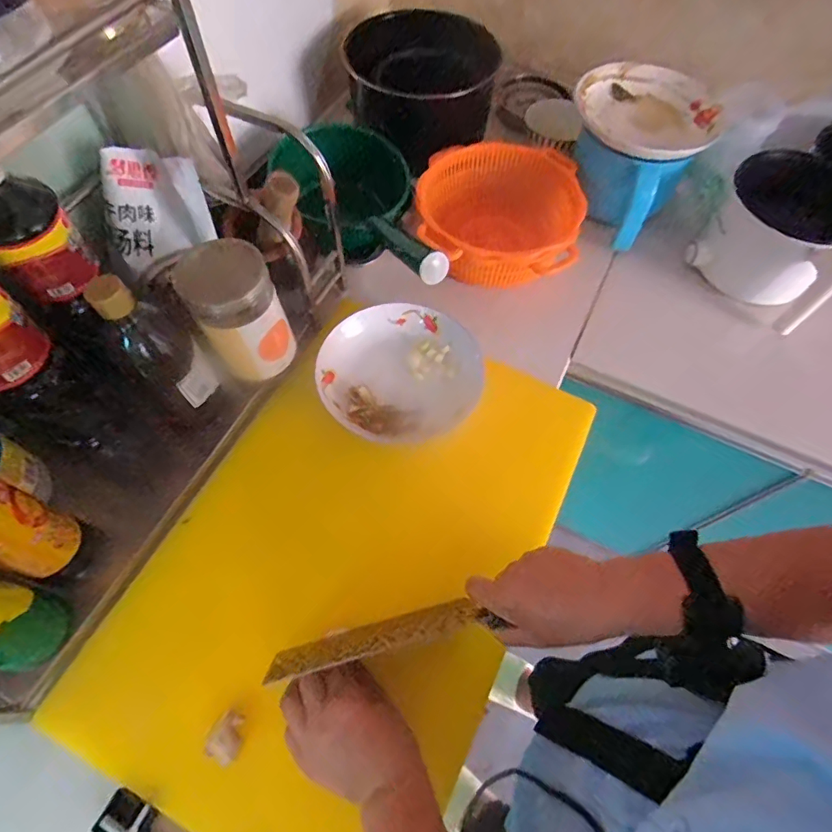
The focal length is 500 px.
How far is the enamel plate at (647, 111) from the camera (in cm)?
69.5
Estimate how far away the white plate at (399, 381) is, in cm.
59.9
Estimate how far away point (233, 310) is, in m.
0.475
